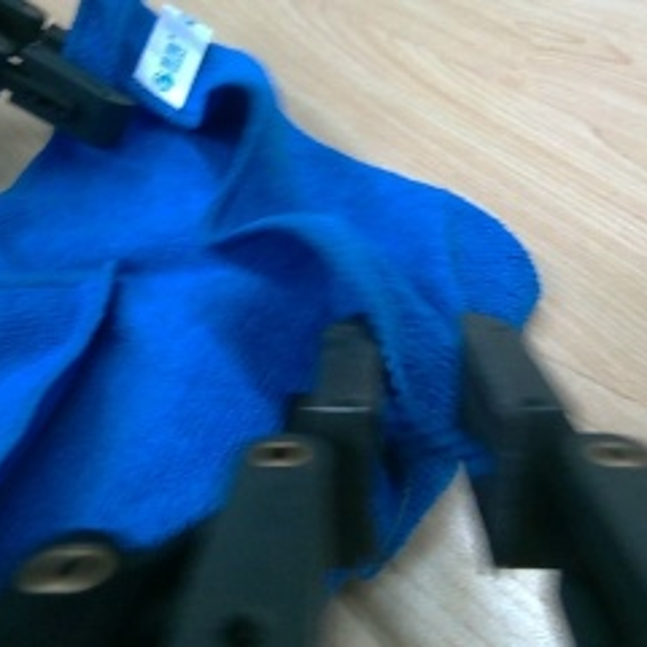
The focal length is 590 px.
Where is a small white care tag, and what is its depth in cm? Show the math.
Pixel: (171, 60)
Edges: (145, 45), (197, 67)
Size in pixels = sqrt((197 - 145)**2 + (67 - 45)**2) = 56 px
Actual size ~ 2.2 cm
Distance from the camera = focal length * actual size / size in pixels = 590 * 2.2 / 56 = 23.2 cm
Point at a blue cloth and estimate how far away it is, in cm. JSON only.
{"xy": [90, 311], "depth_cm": 18.9}
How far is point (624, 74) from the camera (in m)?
0.253
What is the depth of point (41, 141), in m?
0.265
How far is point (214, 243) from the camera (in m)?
0.197
